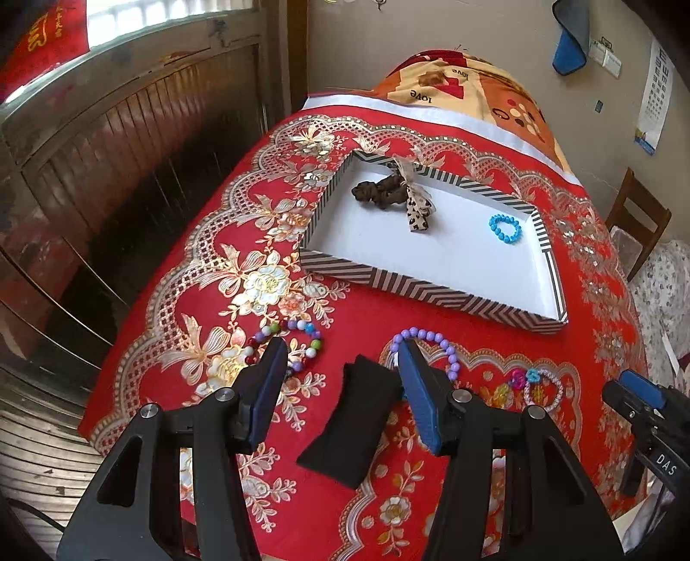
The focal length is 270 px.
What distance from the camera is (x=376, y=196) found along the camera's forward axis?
343mm

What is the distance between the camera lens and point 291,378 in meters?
0.231

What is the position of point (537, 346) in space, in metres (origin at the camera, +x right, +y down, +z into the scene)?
(0.239, 0.078, 0.253)

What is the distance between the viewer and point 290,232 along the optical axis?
0.329 metres

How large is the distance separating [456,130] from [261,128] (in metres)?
0.533

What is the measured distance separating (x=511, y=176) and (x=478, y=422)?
55.3 cm

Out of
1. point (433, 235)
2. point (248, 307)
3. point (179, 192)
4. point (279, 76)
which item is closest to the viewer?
point (248, 307)

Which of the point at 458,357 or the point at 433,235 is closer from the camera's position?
the point at 458,357

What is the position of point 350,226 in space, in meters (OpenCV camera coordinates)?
(0.011, -0.072, 0.336)

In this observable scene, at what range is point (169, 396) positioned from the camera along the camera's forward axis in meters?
0.208

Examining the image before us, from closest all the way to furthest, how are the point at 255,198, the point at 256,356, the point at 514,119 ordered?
the point at 256,356 → the point at 255,198 → the point at 514,119

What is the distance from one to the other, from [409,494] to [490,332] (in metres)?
0.191

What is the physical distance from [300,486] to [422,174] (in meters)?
0.436

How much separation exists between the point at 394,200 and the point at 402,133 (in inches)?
8.44

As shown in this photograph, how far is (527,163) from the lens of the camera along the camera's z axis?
0.437 m

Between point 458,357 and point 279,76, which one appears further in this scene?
point 279,76

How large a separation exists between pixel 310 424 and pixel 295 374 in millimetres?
49

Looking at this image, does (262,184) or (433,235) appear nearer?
(433,235)

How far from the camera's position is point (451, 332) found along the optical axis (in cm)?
26.3

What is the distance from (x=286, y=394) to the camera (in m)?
0.222

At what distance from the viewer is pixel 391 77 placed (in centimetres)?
55.8

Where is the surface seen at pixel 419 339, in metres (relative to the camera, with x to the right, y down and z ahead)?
(0.079, 0.057, 0.257)

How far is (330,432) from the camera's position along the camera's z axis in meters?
0.186
